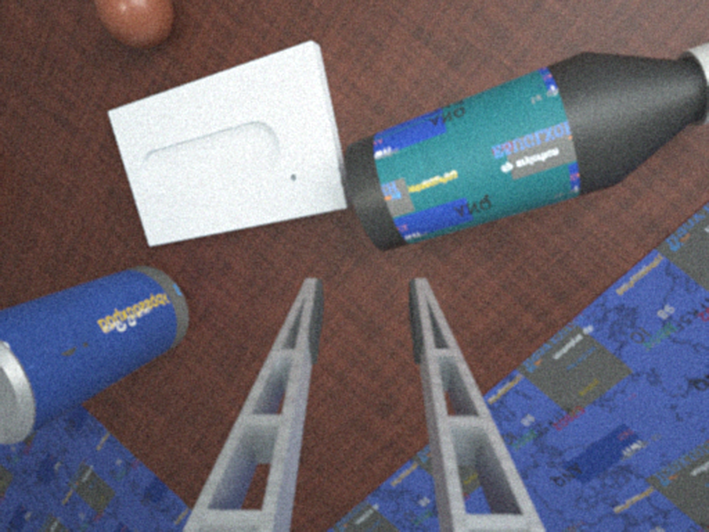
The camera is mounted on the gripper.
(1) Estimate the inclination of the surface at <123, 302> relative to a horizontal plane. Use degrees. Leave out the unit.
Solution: 90
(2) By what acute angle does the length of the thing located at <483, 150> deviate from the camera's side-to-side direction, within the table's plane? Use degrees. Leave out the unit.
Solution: 20
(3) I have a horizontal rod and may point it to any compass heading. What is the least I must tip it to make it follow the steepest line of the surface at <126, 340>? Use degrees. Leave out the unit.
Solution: 90
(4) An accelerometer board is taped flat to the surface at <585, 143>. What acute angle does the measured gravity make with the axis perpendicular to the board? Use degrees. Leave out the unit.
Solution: 12
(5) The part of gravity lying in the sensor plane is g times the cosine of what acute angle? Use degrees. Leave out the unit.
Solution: 67
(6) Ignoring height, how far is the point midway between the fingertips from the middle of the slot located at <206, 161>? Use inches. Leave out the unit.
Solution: 6
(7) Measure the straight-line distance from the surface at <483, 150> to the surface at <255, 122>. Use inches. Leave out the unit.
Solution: 6
